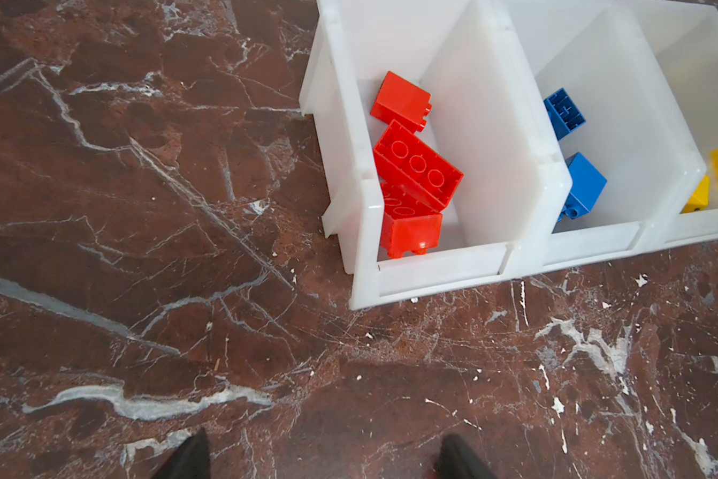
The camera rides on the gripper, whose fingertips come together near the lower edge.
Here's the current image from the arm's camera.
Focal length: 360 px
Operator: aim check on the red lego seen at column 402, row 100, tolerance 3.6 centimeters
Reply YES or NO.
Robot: NO
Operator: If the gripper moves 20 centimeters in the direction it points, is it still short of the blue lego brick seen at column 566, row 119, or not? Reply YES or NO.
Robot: YES
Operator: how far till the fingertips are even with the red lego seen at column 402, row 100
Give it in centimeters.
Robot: ~23.5 centimeters
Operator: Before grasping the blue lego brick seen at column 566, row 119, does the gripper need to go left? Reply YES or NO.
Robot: NO
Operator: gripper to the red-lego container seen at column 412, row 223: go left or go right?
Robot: right
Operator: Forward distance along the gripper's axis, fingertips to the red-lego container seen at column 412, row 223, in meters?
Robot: ~0.122 meters
